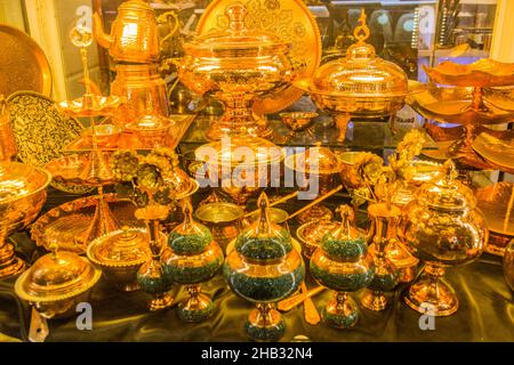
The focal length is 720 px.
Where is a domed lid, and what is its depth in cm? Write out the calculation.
Position in the image: (360, 72)
Opposite edges: (299, 82), (403, 72)
Apparent span = sqrt((403 - 299)^2 + (82 - 72)^2) = 104 px
Actual span ≈ 22.5 cm
Distance from the camera = focal length * actual span / apparent span = 720 * 22.5 / 104 = 155.8 cm
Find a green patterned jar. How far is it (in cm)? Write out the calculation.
Position in the image: (264, 273)
Opposite edges: (263, 193), (264, 340)
Apparent span = sqrt((264 - 263)^2 + (340 - 193)^2) = 147 px
Actual span ≈ 24.6 cm
Distance from the camera = focal length * actual span / apparent span = 720 * 24.6 / 147 = 120.5 cm
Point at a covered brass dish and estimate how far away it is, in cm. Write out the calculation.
Position in the image: (441, 238)
Opposite edges: (433, 314), (451, 161)
Apparent span = sqrt((451 - 433)^2 + (314 - 161)^2) = 154 px
Actual span ≈ 27.1 cm
Distance from the camera = focal length * actual span / apparent span = 720 * 27.1 / 154 = 126.7 cm
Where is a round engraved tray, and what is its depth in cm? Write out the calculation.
Position in the image: (78, 221)
Opposite edges: (31, 236), (134, 205)
Apparent span = sqrt((134 - 31)^2 + (236 - 205)^2) = 108 px
Actual span ≈ 24.2 cm
Distance from the camera = focal length * actual span / apparent span = 720 * 24.2 / 108 = 161.3 cm
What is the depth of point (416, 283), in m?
1.366
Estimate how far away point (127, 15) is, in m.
1.698
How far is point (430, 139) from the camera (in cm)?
170.5
